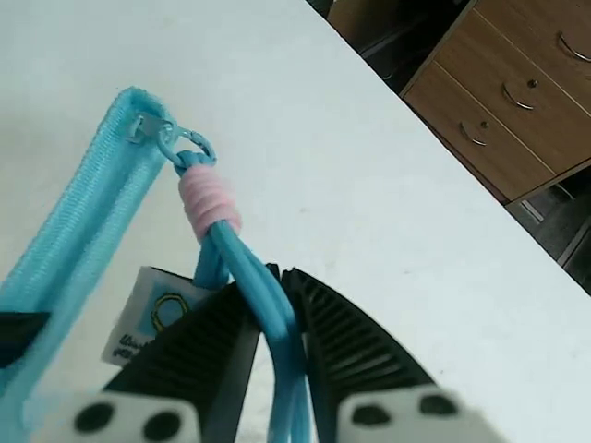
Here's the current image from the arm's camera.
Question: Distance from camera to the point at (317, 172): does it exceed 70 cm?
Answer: No

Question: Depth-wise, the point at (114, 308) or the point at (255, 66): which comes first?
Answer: The point at (114, 308) and the point at (255, 66) differ in depth, and the closer of them is the point at (114, 308).

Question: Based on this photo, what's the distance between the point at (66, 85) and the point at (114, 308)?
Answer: Between the point at (66, 85) and the point at (114, 308), the distance is 21.2 cm.

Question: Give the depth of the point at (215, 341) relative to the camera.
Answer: Along the camera's viewing axis, the point at (215, 341) is 10.0 cm out.

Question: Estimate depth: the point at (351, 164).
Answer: The camera sees the point at (351, 164) at a depth of 43.4 cm.

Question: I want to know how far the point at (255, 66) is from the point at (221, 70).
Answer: The distance of the point at (255, 66) from the point at (221, 70) is about 3.8 cm.

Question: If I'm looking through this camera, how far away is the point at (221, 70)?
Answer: The point at (221, 70) has a depth from the camera of 43.5 cm.

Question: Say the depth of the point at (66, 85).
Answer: As far as I can tell, the point at (66, 85) is 38.1 cm from the camera.

